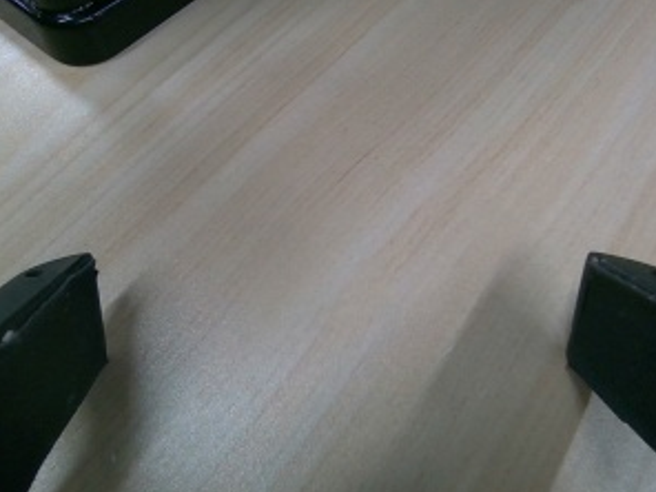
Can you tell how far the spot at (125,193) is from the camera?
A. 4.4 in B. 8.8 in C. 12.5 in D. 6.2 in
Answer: A
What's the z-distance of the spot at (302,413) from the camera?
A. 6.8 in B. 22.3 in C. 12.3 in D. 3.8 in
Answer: D
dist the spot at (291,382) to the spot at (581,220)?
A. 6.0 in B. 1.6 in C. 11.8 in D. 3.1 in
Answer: D
